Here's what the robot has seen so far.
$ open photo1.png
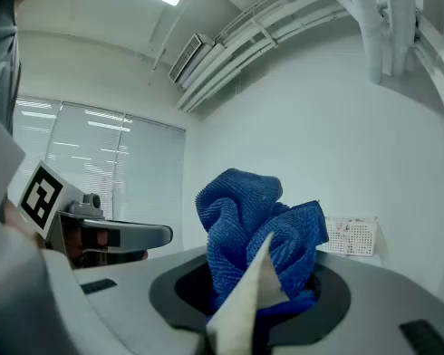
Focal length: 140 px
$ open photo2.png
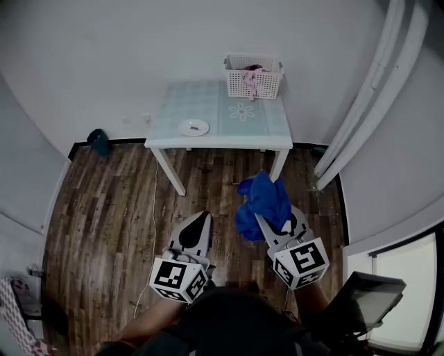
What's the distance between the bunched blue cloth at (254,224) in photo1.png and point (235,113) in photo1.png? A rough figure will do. Roughly 195 centimetres in a straight line.
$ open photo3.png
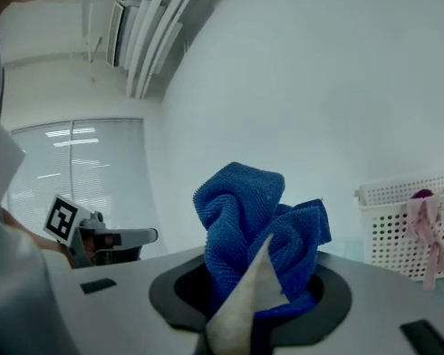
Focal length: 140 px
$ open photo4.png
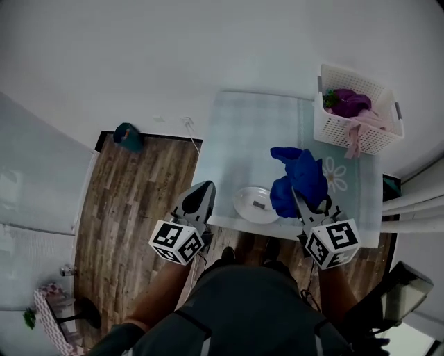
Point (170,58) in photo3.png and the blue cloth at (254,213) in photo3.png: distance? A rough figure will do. I'd say 243 centimetres.
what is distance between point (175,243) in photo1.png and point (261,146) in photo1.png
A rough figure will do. I'd say 213 centimetres.
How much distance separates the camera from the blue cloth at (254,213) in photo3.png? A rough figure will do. I'd say 8 centimetres.
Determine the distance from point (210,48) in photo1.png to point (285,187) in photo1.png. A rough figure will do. 184 centimetres or so.
